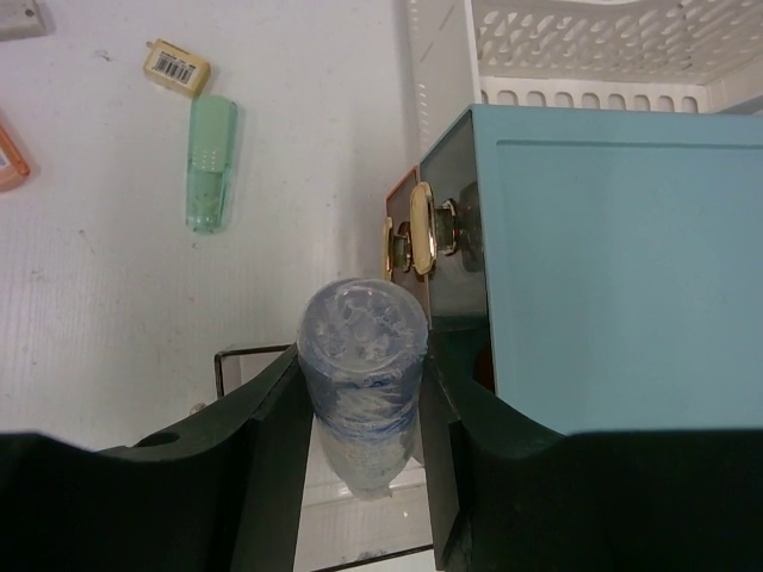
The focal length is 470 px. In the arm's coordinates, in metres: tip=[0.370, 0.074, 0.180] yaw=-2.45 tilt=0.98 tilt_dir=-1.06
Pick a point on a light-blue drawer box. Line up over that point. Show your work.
Light-blue drawer box: at (596, 262)
Where the gripper would land: (367, 350)
Offset right in the image ≈ 0.095 m
Offset up in the image ≈ 0.032 m
Image right, in the arm's axes = (cos(yaw), sin(yaw)) = (cos(-2.45), sin(-2.45)) = (-0.770, -0.638)
Image up, in the arm's axes = (-sin(yaw), cos(yaw)) = (0.638, -0.770)
Move = offset right × image right + offset up × image up = 0.095 × (-0.770, -0.638) + 0.032 × (0.638, -0.770) = (-0.053, -0.085) m
New position = tip + move = (0.370, 0.074) + (-0.053, -0.085) = (0.317, -0.011) m
Distance to move = √((-0.053)² + (-0.085)²) = 0.100 m
Lined up already (within 0.02 m)? 0.100 ≥ 0.02, so no
